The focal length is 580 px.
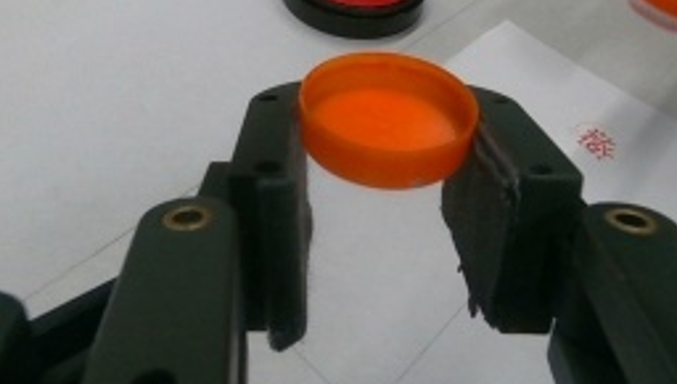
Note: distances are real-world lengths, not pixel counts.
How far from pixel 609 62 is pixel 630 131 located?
0.05 m

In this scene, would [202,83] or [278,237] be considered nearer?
[278,237]

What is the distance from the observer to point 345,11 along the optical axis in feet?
0.81

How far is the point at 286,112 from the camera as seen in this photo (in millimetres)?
101

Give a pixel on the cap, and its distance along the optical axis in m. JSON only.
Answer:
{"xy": [387, 117], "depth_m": 0.109}

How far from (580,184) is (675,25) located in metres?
0.15

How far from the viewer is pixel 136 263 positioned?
0.07 metres

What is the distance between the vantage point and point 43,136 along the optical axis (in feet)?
0.66

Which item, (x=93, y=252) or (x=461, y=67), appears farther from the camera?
(x=461, y=67)

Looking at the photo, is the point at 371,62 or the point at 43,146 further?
the point at 43,146

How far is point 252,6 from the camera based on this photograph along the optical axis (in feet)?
0.86

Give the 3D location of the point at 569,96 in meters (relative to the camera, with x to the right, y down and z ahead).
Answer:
(0.101, -0.042, 0.250)

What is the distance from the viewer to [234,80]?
0.756 ft

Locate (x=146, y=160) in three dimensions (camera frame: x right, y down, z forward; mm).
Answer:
(-67, -11, 201)

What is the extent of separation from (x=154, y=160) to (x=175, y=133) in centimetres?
1.4

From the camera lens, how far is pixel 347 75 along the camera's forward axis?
113mm

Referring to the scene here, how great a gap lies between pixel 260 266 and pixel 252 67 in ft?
0.55

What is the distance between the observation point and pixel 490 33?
0.889 ft
